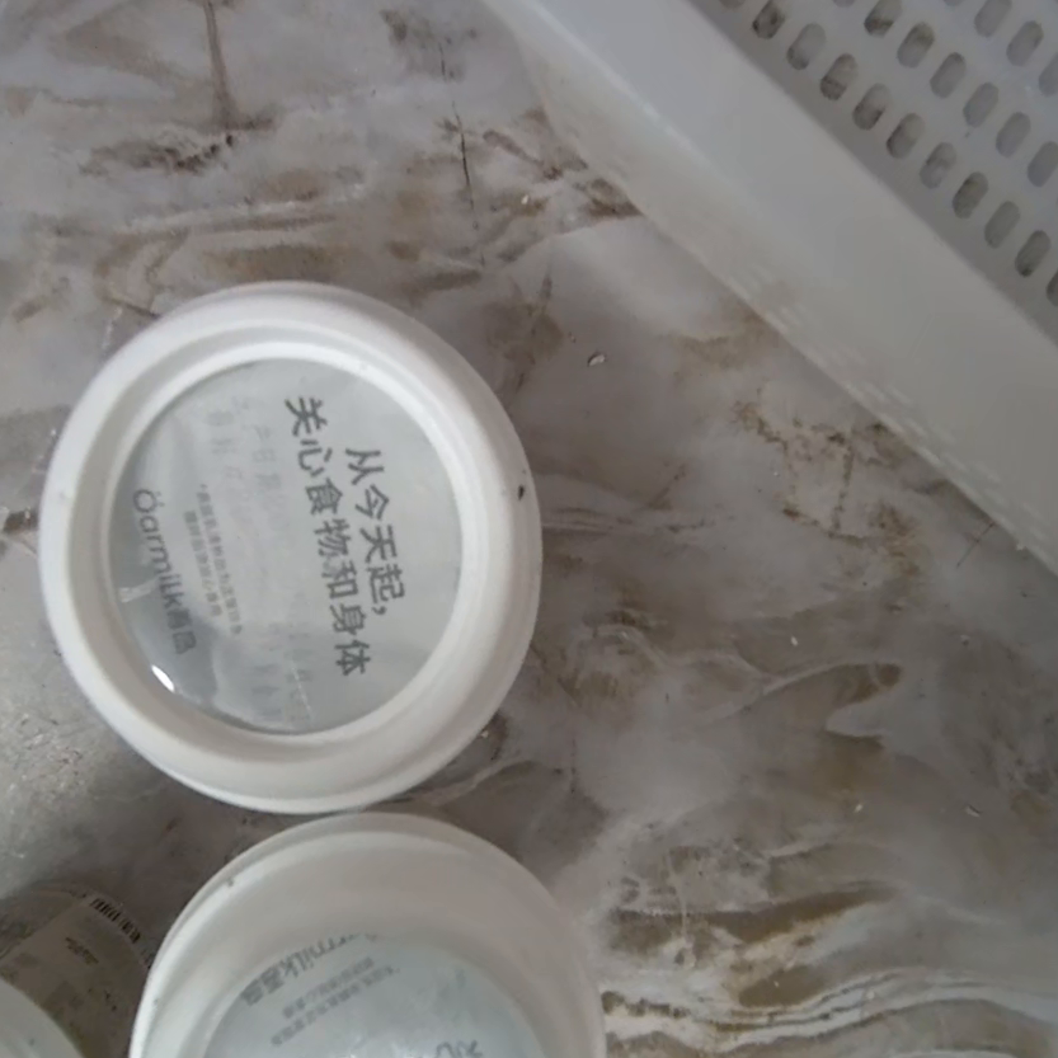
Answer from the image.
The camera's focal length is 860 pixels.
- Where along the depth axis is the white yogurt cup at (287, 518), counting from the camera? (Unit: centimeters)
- Close to 12.5 centimeters.
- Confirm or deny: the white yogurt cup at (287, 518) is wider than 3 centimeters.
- yep
